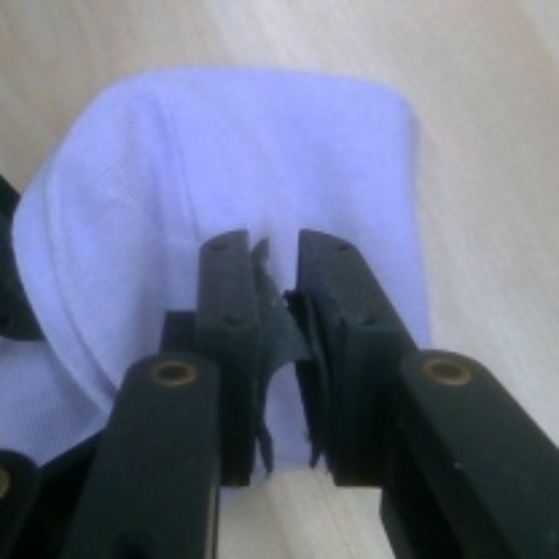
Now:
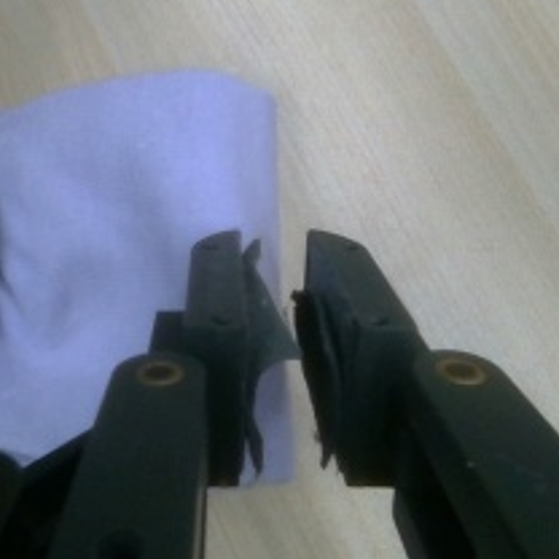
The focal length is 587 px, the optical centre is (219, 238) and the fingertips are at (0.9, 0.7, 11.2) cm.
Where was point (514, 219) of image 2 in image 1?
out of view
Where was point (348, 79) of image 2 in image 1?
[464, 91]
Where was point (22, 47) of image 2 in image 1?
[147, 42]
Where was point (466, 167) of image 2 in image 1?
out of view
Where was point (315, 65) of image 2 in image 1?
[433, 76]
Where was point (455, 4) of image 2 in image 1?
out of view
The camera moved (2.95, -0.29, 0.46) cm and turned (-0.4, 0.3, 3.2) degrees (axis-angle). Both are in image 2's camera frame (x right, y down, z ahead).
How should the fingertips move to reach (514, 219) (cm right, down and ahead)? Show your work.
In image 1: out of view, so can't triangulate
Depth by eye ≈ 14.6 cm
Right of the camera = (x - centre x) × depth / focal length = (514 - 219) × 14.6 / 587 = 7.3 cm
Down from the camera = (y - centre y) × depth / focal length = (219 - 238) × 14.6 / 587 = -0.5 cm
From the fingertips = (right, down, depth) - fingertips = (7.3, -0.5, 14.6) - (0.9, 0.7, 11.2) = (6.4, -1.2, 3.4) cm
Between the fingers? no
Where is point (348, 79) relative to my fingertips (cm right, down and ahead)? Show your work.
In image 1: (464, 91)
Lens distortion: small
With the camera's turn undone = (464, 91) rotated by (0.4, -0.3, -3.2) degrees = (452, 74)
Parallax in x = 452 - 348 = 104 px
Pixels from centre = 452 - 219 = 233 px
Depth = (focal length × move right - pixels from centre × move ahead) / parallax = (587 × 2.95 - 233 × 0.46) / 104 = (1731.65 - 107.18) / 104 = 1624.47 / 104 = 15.6 cm
Right of the camera = (x - centre x) × depth / focal length = (348 - 219) × 15.6 / 587 = 3.4 cm
Down from the camera = (y - centre y) × depth / focal length = (79 - 238) × 15.6 / 587 = -4.2 cm
From the fingertips = (right, down, depth) - fingertips = (3.4, -4.2, 15.6) - (0.9, 0.7, 11.2) = (2.5, -4.9, 4.4) cm
Between the fingers? no
